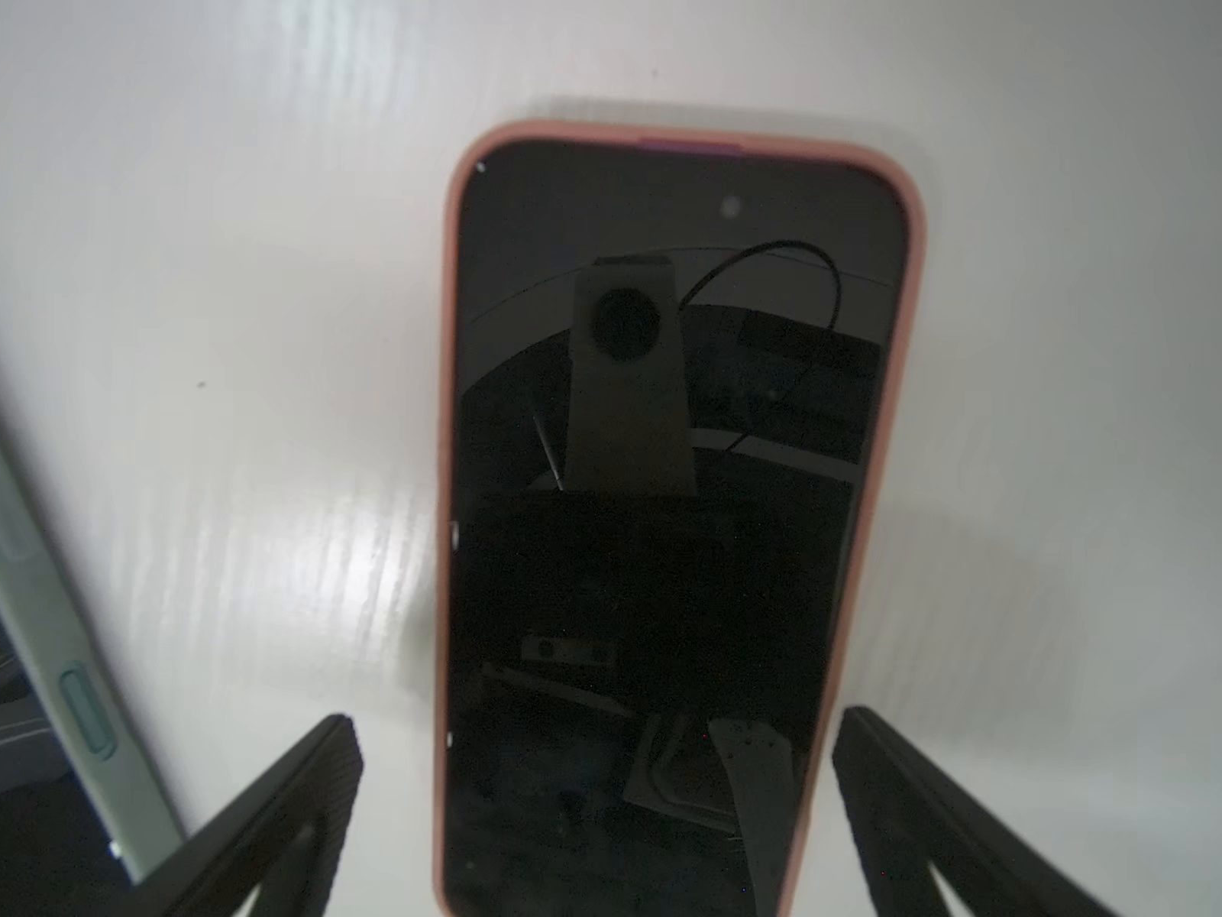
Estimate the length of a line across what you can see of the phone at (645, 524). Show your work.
Actual size: about 7.8 cm
Edges: (439, 517), (864, 532)
Apparent size = sqrt((864 - 439)^2 + (532 - 517)^2) = 425 px
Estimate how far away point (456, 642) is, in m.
0.099
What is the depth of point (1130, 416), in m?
0.093
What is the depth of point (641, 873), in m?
0.105
